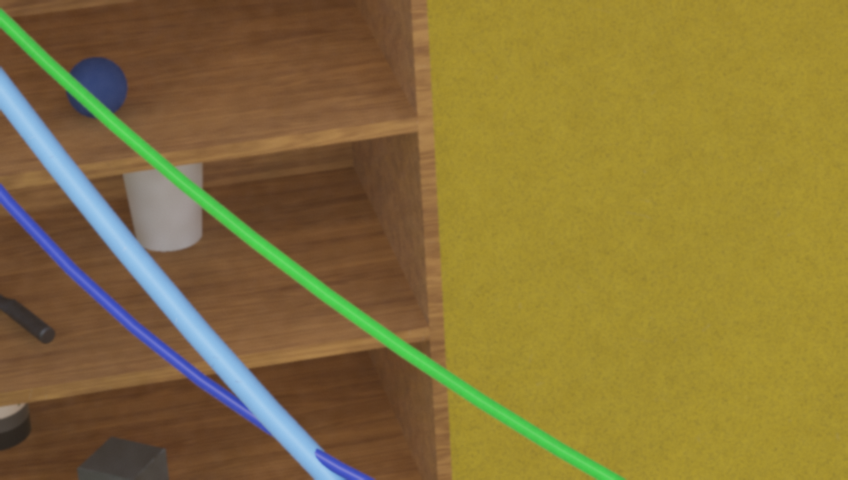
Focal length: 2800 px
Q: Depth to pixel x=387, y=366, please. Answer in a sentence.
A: That's 2.07 m.
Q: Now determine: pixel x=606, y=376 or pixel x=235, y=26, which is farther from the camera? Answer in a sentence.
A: I think pixel x=606, y=376.
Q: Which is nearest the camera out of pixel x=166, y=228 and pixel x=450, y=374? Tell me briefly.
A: Looks like pixel x=450, y=374.
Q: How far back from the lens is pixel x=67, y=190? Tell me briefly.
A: Approximately 0.67 m.
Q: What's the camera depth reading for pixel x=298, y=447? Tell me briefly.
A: Approximately 0.66 m.
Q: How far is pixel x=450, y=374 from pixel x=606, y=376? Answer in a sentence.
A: I'd say 2.12 m.
